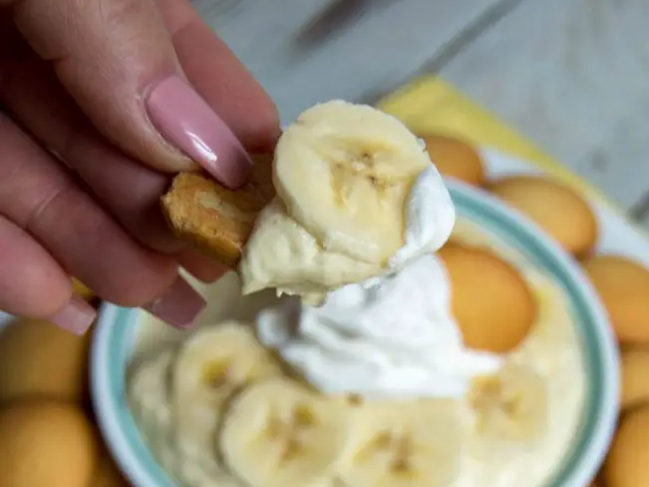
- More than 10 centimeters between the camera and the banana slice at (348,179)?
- yes
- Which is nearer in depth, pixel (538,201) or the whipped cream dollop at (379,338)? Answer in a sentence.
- The whipped cream dollop at (379,338) is the nearer one.
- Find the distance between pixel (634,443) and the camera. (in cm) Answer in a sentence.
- The camera is 41 centimeters from pixel (634,443).
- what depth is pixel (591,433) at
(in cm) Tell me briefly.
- 40 centimeters or so.
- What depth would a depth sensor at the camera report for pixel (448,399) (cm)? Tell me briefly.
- Approximately 39 centimeters.
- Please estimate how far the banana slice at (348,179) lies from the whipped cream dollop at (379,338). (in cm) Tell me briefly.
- About 6 centimeters apart.
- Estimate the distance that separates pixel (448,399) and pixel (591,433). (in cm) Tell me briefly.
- Close to 4 centimeters.
